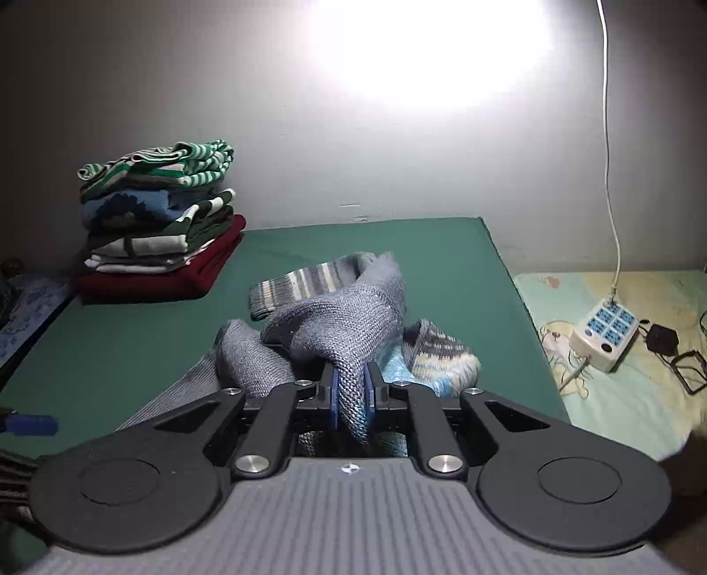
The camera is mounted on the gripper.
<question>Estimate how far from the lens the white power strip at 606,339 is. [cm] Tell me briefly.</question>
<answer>From the viewpoint of this photo, the white power strip at 606,339 is 42.8 centimetres away.</answer>
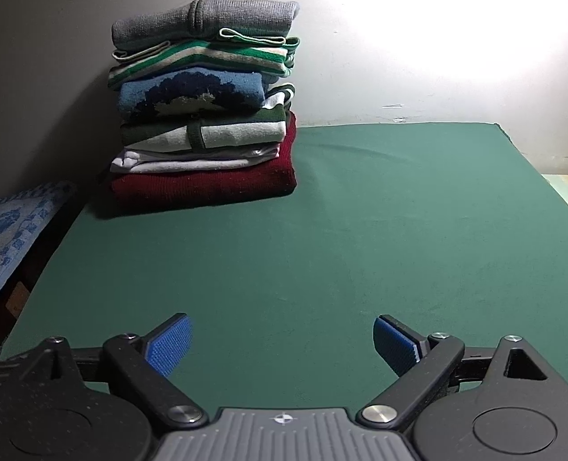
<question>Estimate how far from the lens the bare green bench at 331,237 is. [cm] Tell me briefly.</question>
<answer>From the viewpoint of this photo, the bare green bench at 331,237 is 37.4 centimetres away.</answer>
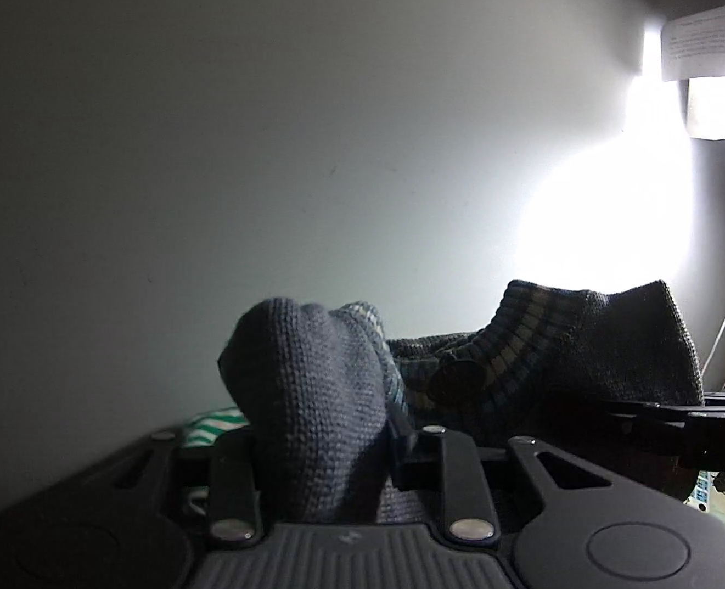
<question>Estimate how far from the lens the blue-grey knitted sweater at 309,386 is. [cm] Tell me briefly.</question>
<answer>From the viewpoint of this photo, the blue-grey knitted sweater at 309,386 is 9.3 centimetres away.</answer>
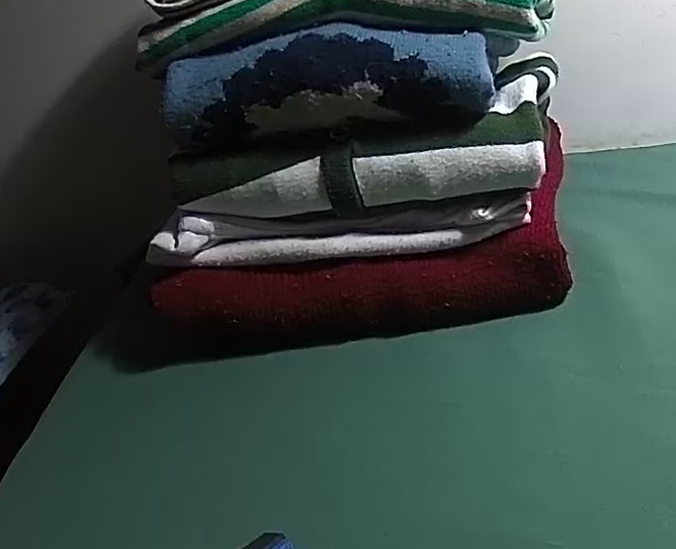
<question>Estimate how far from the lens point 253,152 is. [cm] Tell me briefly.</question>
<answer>From the viewpoint of this photo, point 253,152 is 43.8 centimetres away.</answer>
